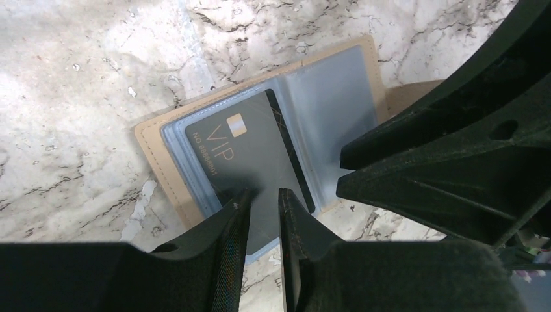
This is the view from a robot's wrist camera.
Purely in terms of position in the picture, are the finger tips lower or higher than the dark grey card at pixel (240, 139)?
Lower

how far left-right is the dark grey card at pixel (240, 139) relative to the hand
1.3 cm left

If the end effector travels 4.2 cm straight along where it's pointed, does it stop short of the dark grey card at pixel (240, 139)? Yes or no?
No

